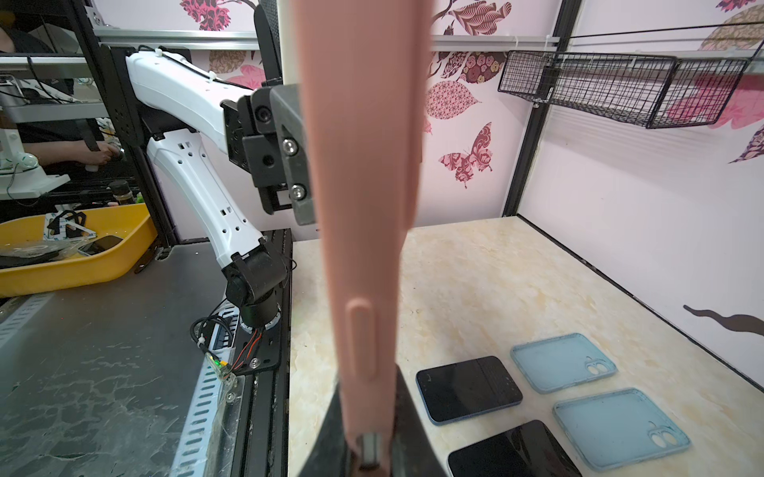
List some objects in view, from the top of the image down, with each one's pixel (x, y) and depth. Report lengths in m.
1. black wire basket: [648, 91], 0.525 m
2. black smartphone: [100, 245], 0.665 m
3. light blue phone case: [554, 364], 0.437 m
4. black smartphone: [453, 392], 0.390 m
5. light blue phone case: [616, 429], 0.361 m
6. black smartphone: [529, 449], 0.335 m

